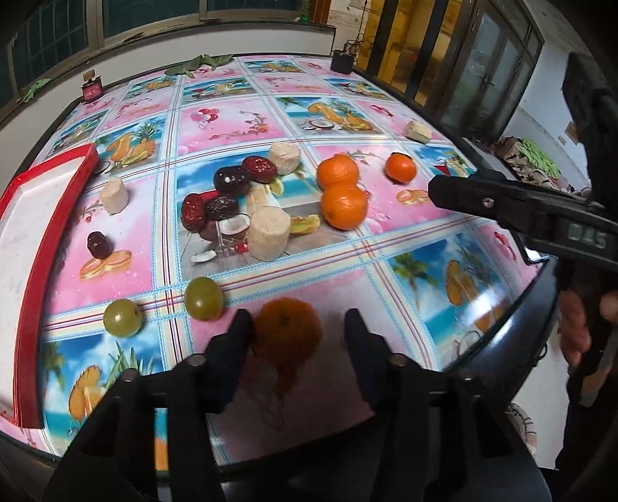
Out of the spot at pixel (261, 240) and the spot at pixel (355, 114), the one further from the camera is the spot at pixel (355, 114).
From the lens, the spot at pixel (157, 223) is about 16.6 centimeters away.
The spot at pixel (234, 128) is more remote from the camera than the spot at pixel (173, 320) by 12.3 centimeters.
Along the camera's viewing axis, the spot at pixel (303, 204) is 19.4 centimeters out.
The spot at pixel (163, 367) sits 11.1 centimeters from the camera.
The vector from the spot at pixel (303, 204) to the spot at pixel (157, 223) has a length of 12.1 centimeters.
